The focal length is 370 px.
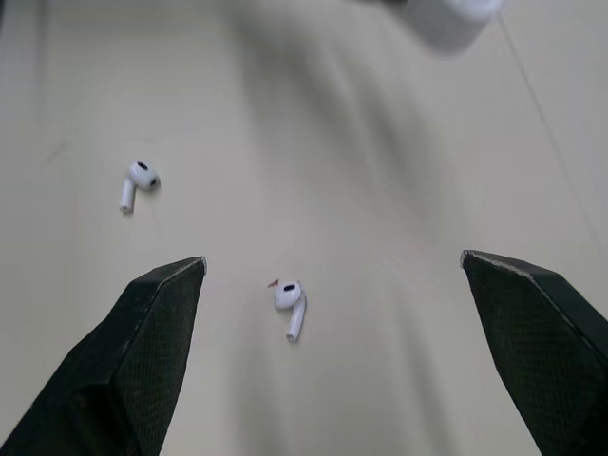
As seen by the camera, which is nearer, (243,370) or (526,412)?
(526,412)

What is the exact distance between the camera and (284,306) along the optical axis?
0.642ft

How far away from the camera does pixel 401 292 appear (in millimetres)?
215

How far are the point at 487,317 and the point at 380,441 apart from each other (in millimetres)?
129

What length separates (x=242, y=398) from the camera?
186 millimetres

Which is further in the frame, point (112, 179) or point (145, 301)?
point (112, 179)

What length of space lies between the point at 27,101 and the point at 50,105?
0.048ft

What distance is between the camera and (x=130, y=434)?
2.43 inches

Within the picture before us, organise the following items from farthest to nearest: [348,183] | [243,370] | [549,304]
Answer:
[348,183] > [243,370] > [549,304]

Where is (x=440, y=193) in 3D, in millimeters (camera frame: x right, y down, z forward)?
(88, -24, 244)

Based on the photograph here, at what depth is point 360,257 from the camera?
0.22m

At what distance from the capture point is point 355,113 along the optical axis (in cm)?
25.7

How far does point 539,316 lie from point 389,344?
14.2cm

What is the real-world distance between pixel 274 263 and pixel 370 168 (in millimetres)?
90

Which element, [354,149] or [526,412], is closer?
[526,412]

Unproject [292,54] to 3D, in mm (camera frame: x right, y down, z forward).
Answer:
(-10, -126, 266)

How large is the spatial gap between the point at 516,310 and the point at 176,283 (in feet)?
0.24

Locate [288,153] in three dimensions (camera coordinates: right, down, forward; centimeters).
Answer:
(-1.1, -4.9, 23.8)

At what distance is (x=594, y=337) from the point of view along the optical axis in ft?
0.20

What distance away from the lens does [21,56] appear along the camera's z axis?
0.24m

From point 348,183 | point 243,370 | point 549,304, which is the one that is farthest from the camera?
point 348,183

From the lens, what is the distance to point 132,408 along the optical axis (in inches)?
2.42
